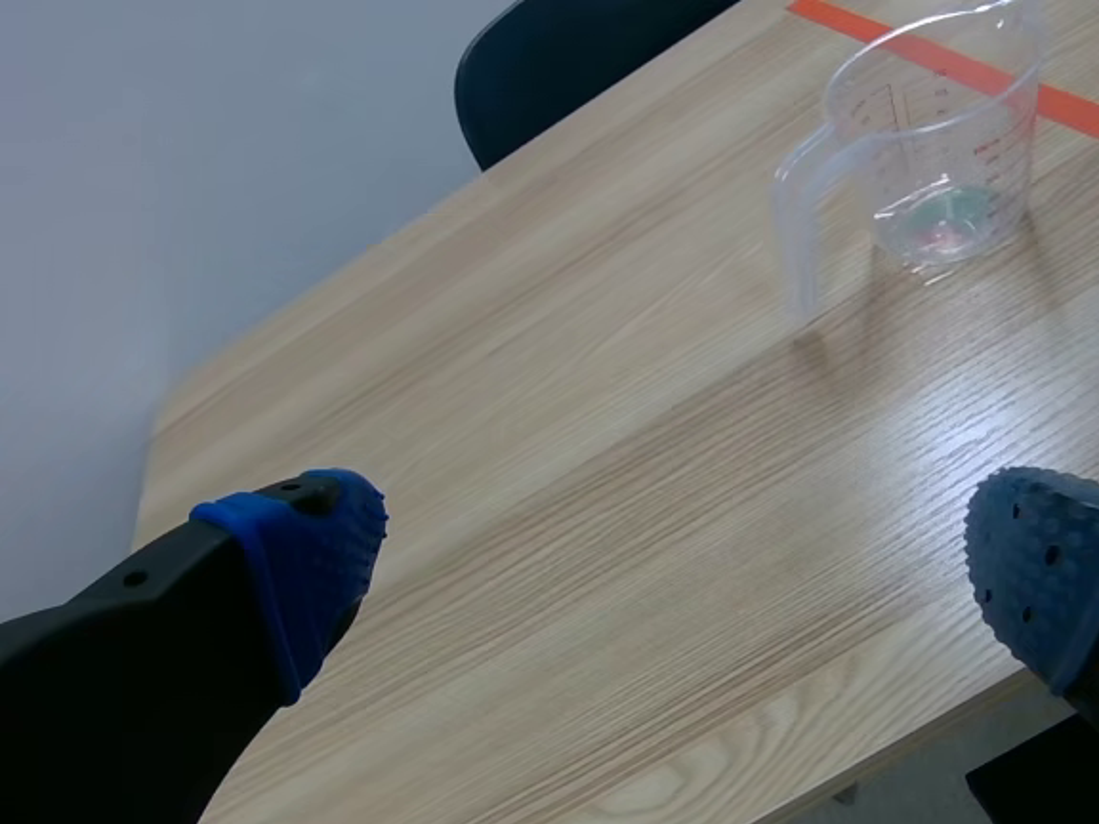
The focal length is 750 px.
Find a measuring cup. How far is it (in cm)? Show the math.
Position in the image: (930, 105)
Endpoints: (871, 43), (956, 260)
Size in pixels = √((956 - 871)² + (260 - 43)²) = 233 px
Actual size ≈ 11.3 cm
Depth = focal length · actual size / size in pixels = 750 · 11.3 / 233 = 36.4 cm
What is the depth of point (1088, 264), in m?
0.338
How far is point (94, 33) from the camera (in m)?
0.656
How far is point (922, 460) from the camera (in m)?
0.317
